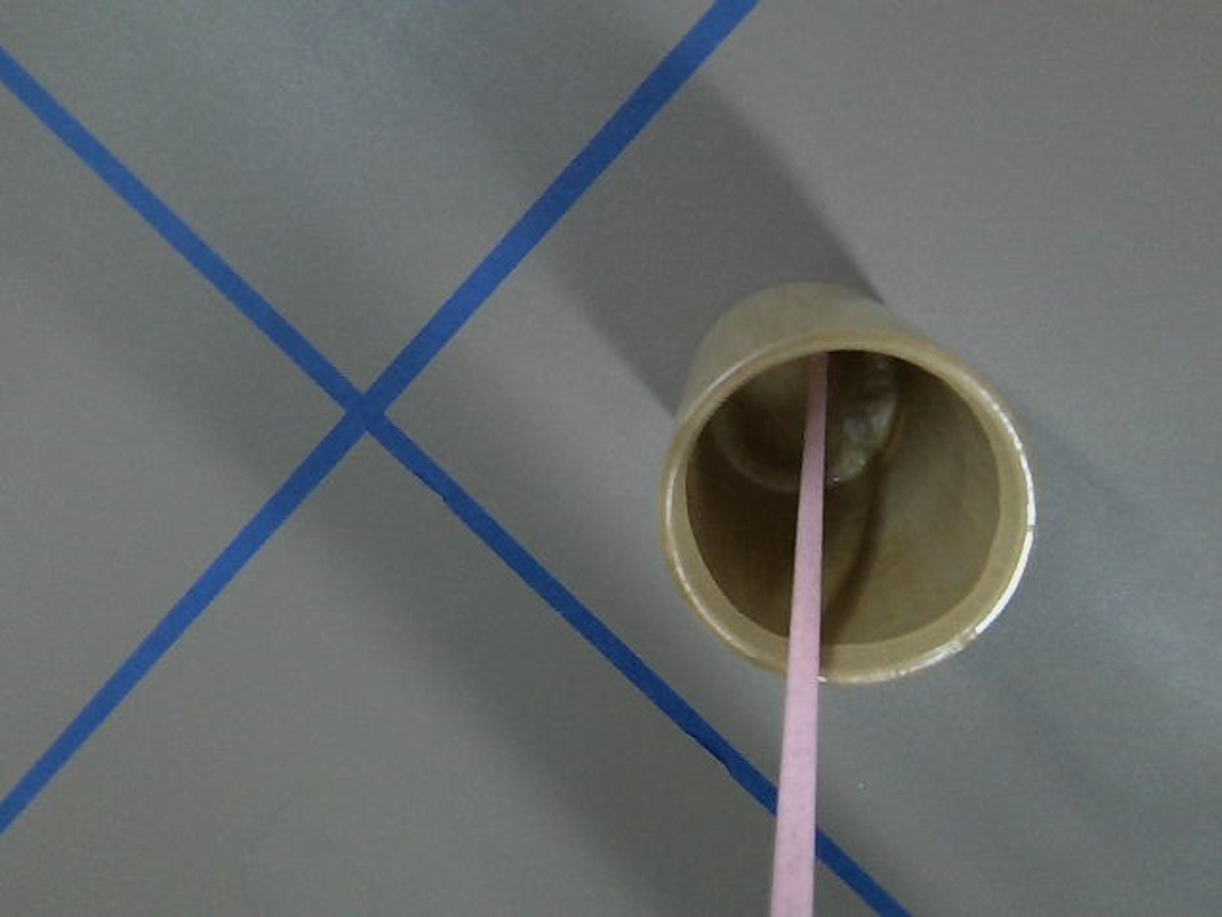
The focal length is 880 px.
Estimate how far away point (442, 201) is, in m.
0.309
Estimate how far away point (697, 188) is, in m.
0.297
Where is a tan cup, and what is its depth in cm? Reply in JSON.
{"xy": [930, 530], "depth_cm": 23.3}
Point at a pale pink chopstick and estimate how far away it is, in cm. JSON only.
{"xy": [799, 746], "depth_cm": 18.3}
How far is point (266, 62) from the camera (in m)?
0.303
